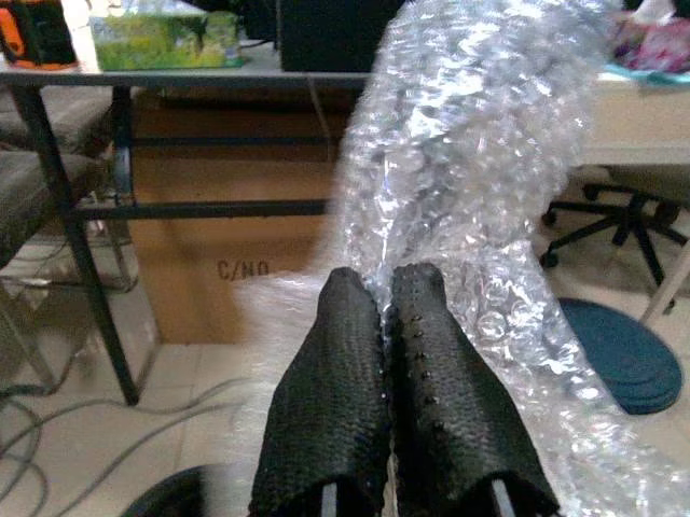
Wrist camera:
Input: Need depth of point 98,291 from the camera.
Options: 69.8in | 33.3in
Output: 33.3in
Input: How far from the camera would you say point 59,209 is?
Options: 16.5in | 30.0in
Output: 30.0in
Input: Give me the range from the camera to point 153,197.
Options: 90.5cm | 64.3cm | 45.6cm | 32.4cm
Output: 90.5cm
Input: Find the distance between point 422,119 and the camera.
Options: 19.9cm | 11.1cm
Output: 11.1cm
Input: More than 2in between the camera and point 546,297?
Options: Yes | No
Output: Yes
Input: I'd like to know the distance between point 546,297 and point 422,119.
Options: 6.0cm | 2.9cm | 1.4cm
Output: 6.0cm
